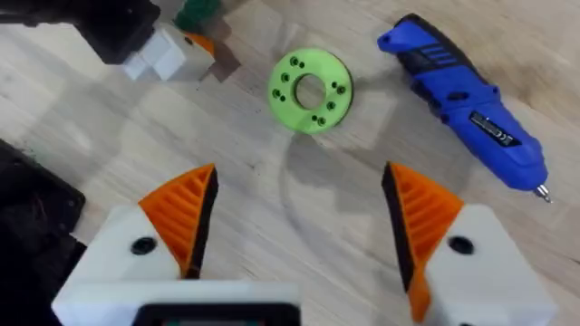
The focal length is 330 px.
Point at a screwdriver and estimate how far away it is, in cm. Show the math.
Pixel: (467, 100)
Edges: (394, 24), (544, 184)
Apparent size = √((544 − 394)² + (184 − 24)²) = 219 px
True size ≈ 20.4 cm
Depth = focal length × true size / apparent size = 330 × 20.4 / 219 = 30.7 cm
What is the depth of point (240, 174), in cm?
40.6
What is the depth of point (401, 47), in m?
0.312
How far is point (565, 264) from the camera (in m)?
0.352
